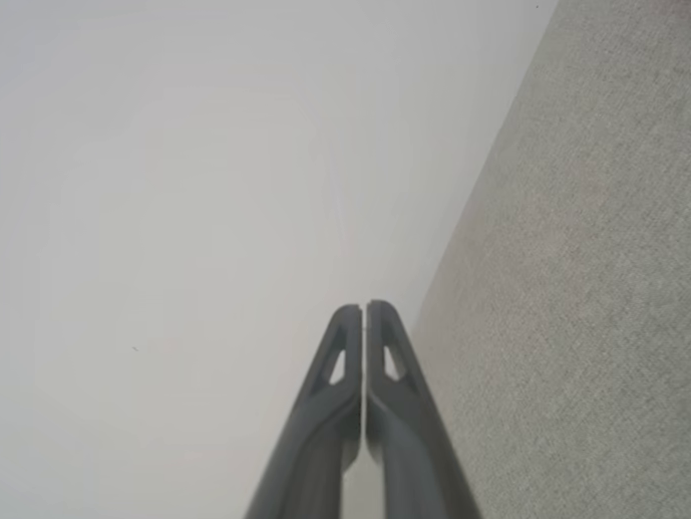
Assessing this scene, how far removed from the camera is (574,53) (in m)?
0.289

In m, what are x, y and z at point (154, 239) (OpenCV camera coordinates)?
(-0.225, -0.023, 0.587)

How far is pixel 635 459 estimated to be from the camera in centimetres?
18.6

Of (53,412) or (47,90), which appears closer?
(47,90)

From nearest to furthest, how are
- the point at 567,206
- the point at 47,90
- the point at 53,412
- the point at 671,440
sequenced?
the point at 671,440 → the point at 567,206 → the point at 47,90 → the point at 53,412

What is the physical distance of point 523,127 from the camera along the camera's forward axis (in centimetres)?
33.4

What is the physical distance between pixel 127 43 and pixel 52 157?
0.149 metres

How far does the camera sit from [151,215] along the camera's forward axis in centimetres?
57.4

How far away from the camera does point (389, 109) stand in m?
0.547

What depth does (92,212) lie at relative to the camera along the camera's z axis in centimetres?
55.8

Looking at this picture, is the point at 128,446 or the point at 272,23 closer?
the point at 272,23

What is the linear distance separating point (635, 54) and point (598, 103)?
0.094 feet

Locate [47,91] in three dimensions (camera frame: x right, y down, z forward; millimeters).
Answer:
(-300, -168, 489)

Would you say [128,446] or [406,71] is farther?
[128,446]

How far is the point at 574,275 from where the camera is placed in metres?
0.241

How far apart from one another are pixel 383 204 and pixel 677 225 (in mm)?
409

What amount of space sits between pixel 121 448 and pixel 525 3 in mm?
771

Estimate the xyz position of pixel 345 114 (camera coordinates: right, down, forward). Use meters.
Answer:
(0.000, -0.161, 0.545)

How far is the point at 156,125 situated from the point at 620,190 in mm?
461

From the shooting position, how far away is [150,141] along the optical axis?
53.3 cm

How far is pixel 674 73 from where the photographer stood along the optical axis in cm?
20.5

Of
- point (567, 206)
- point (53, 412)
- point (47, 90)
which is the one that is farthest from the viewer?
point (53, 412)

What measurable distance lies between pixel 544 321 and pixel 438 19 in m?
0.381
